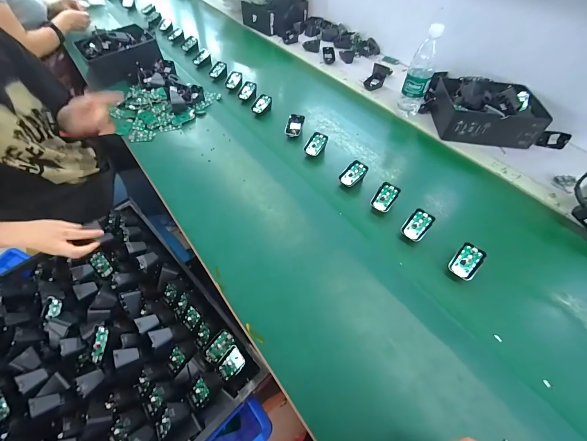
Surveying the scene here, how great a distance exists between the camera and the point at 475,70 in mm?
1039

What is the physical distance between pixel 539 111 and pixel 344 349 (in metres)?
0.824

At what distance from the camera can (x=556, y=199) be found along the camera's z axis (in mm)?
616

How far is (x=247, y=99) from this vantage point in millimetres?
862

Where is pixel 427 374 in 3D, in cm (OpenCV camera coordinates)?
(21.2, 24.5, 42.5)

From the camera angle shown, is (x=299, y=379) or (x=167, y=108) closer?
(x=299, y=379)

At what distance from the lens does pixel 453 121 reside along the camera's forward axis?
702 millimetres

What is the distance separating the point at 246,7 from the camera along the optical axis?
1190 mm

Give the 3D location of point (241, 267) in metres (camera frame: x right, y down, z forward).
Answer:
(-0.106, 0.096, 0.541)

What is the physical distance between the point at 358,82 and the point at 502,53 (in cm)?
50.3

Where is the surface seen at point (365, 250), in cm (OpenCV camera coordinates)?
(14.9, 6.1, 55.4)

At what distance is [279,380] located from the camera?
0.432 metres

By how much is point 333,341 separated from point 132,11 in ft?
5.997

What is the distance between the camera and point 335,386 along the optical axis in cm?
44.3

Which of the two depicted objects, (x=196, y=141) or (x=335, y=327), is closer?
(x=335, y=327)

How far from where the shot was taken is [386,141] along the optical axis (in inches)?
33.19

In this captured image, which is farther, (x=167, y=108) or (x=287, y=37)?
(x=287, y=37)

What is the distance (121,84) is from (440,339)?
3.829ft

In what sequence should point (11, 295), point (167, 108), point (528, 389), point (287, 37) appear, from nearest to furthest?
point (528, 389)
point (11, 295)
point (167, 108)
point (287, 37)

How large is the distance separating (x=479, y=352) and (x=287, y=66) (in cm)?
120.7

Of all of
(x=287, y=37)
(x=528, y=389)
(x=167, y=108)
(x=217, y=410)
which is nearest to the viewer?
(x=528, y=389)

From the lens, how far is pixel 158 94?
2.774 ft

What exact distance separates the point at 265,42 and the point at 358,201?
3.219ft
